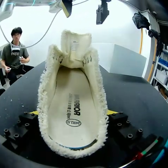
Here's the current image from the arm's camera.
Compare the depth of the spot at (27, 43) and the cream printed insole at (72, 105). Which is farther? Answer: spot at (27, 43)
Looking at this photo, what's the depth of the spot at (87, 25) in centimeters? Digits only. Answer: 113.6
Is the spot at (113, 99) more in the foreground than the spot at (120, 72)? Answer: yes
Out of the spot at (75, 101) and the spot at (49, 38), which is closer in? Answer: spot at (75, 101)
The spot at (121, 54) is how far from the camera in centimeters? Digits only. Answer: 30.2
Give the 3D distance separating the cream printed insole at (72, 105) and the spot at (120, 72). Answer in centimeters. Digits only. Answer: 33.5
